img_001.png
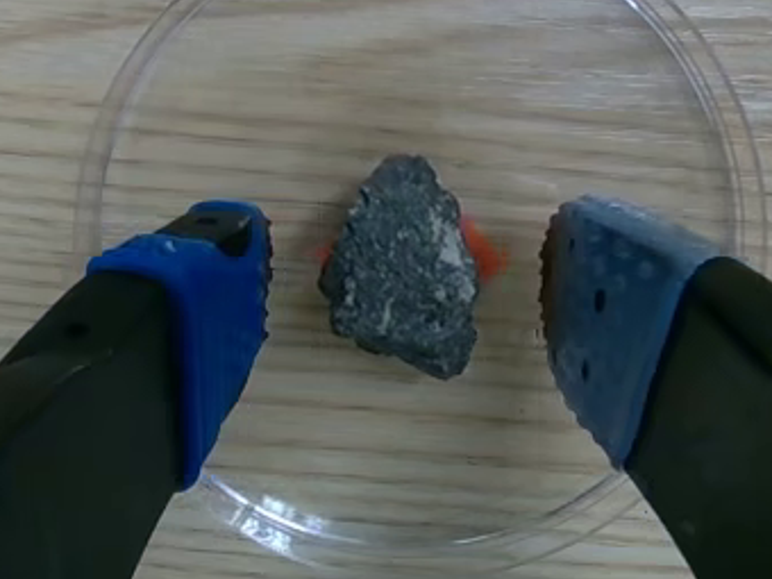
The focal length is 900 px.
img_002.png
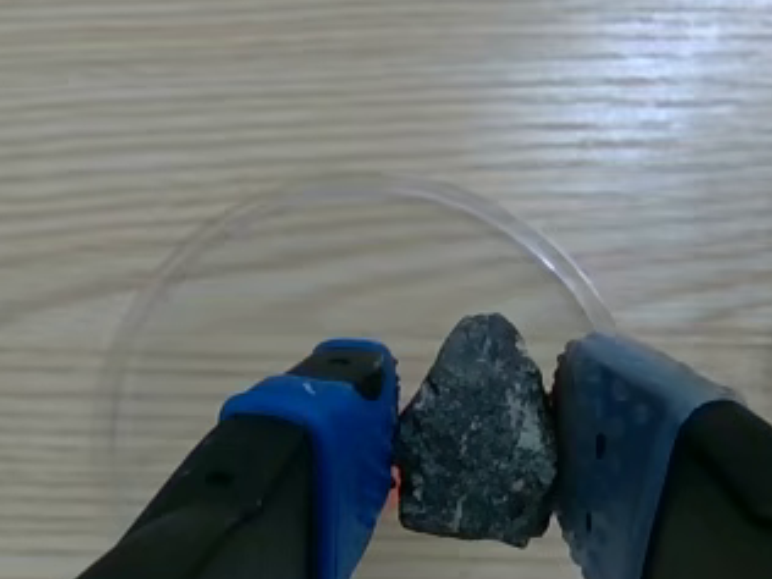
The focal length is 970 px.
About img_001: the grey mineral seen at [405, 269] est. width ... 0.019 metres.
